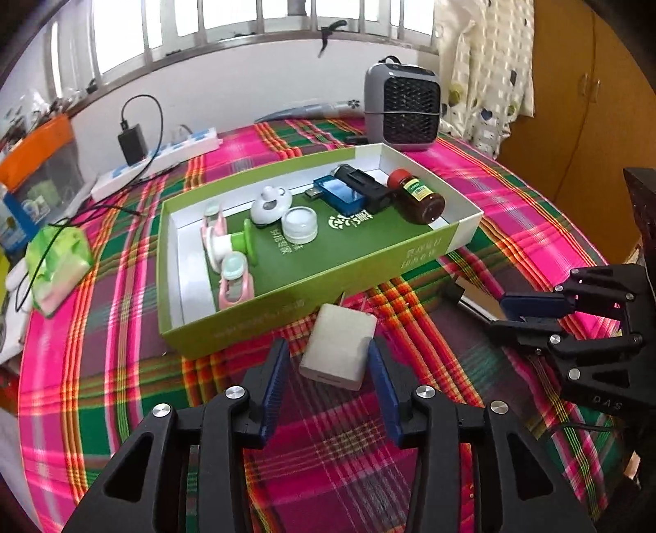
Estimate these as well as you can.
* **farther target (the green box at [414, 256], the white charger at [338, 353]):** the green box
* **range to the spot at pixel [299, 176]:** 238 mm
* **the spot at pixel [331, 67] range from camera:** 493 mm
